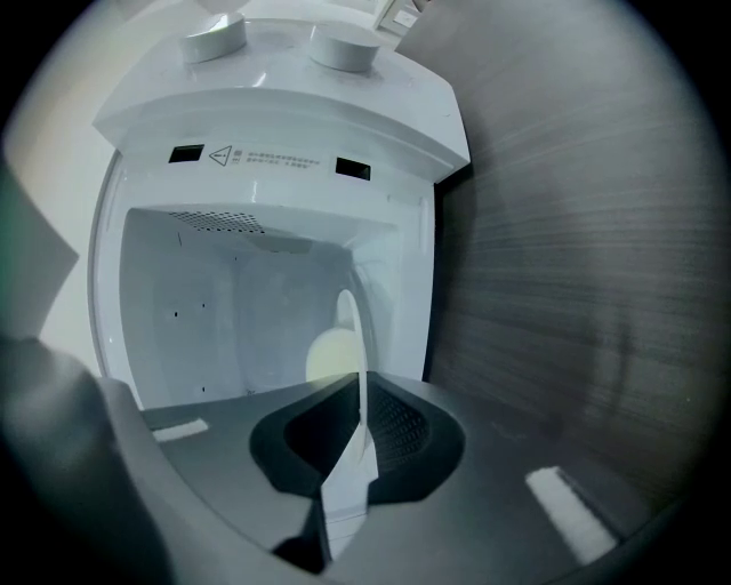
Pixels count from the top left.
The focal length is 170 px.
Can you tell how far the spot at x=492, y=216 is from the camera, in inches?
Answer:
Approximately 3.5 in.
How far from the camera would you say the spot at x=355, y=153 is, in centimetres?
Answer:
Approximately 9.0 cm.
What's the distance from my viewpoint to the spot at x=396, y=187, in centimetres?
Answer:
Approximately 10.5 cm.
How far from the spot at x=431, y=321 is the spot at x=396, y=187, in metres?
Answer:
Approximately 0.105 m.
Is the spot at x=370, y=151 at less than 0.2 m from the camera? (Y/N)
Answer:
Y.
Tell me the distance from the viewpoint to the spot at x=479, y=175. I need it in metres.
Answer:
Approximately 0.094 m.
